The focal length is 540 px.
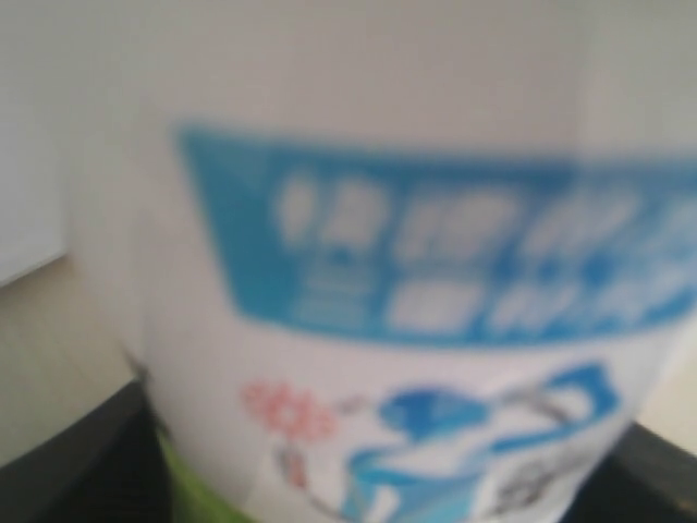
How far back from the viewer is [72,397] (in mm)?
149

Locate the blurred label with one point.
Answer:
(414, 272)

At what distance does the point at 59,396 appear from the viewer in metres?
0.148

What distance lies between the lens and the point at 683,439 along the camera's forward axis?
7.89 inches

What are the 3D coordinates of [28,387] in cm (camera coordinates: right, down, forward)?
(-8.6, 4.0, 14.7)

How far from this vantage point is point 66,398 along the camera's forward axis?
148 millimetres

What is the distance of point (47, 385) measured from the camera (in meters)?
0.149

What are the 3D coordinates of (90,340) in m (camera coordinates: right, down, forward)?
(-0.077, 0.030, 0.162)

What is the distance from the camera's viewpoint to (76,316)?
0.545 feet

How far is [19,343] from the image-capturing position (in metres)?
0.154

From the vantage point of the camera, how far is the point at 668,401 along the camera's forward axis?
0.213 m
